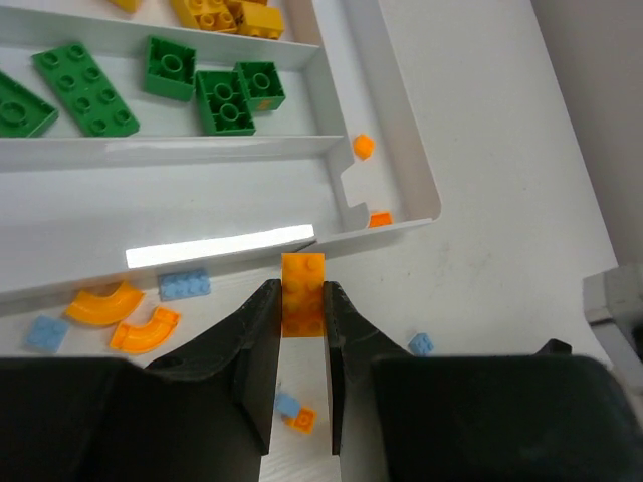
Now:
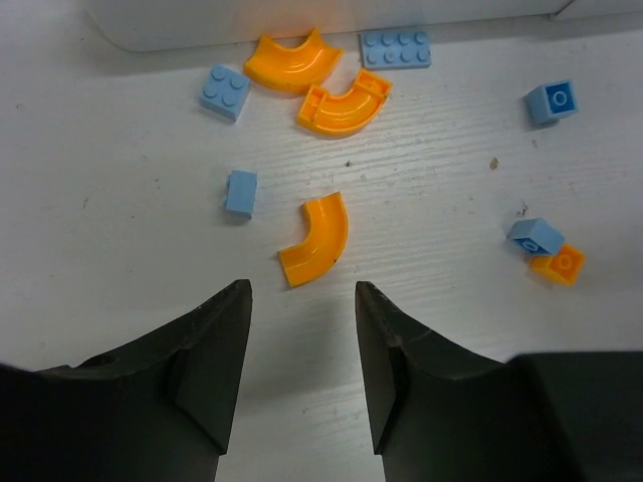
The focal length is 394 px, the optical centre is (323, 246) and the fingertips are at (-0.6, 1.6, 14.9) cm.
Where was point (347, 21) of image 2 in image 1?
[147, 272]
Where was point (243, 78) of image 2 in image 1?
[63, 325]
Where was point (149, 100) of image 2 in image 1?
out of view
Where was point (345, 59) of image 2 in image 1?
[147, 296]
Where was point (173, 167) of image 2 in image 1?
out of view
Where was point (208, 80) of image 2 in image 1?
[33, 330]
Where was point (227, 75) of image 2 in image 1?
[50, 324]
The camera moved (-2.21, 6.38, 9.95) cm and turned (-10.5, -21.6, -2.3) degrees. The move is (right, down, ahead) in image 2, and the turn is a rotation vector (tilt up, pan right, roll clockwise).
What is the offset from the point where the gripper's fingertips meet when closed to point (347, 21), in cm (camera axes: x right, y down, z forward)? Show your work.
Match in image 1: (147, 272)
Lens distortion: small
With the camera's turn undone = (147, 272) rotated by (10.5, 21.6, 2.3) degrees = (306, 196)
Shift in y = 196 - 21 = 175 px
Pixels from centre = 196 - 246 = -50 px
Depth = (focal length × move down - pixels from centre × move ahead) / shift = (394 × 6.38 - (-50) × 9.95) / 175 = (2513.72 - (-497.5)) / 175 = 3011.22 / 175 = 17.2 cm
Right of the camera = (x - centre x) × depth / focal length = (347 - 323) × 17.2 / 394 = 1.0 cm
Down from the camera = (y - centre y) × depth / focal length = (21 - 246) × 17.2 / 394 = -9.8 cm
Offset = (right, down, depth) - fingertips = (1.0, -9.8, 17.2) - (-0.6, 1.6, 14.9) = (1.6, -11.4, 2.3) cm
Would closing now pinch that exact spot? no
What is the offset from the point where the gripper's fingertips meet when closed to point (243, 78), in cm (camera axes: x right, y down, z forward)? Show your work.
Match in image 1: (63, 325)
Lens distortion: small
With the camera's turn undone = (63, 325) rotated by (10.5, 21.6, 2.3) degrees = (242, 239)
Shift in y = 239 - 78 = 161 px
Pixels from centre = 239 - 246 = -7 px
Depth = (focal length × move down - pixels from centre × move ahead) / shift = (394 × 6.38 - (-7) × 9.95) / 161 = (2513.72 - (-69.65)) / 161 = 2583.37 / 161 = 16.0 cm
Right of the camera = (x - centre x) × depth / focal length = (243 - 323) × 16.0 / 394 = -3.2 cm
Down from the camera = (y - centre y) × depth / focal length = (78 - 246) × 16.0 / 394 = -6.8 cm
Offset = (right, down, depth) - fingertips = (-3.2, -6.8, 16.0) - (-0.6, 1.6, 14.9) = (-2.6, -8.4, 1.1) cm
Would closing now pinch that exact spot? no
